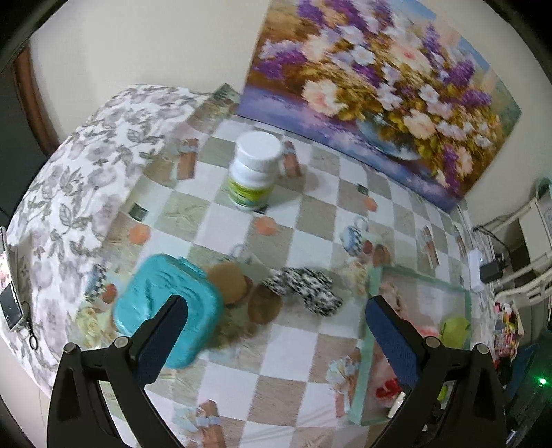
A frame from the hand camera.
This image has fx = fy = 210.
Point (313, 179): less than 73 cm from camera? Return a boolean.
true
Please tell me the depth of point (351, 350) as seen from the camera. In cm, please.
The camera is 24.2 cm from point (351, 350).
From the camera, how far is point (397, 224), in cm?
Close to 35.5 cm.
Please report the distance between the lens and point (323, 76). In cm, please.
Point (323, 76) sits about 29.3 cm away.
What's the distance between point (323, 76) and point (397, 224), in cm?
I get 30.9 cm.
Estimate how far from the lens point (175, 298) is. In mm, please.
96 mm or so.
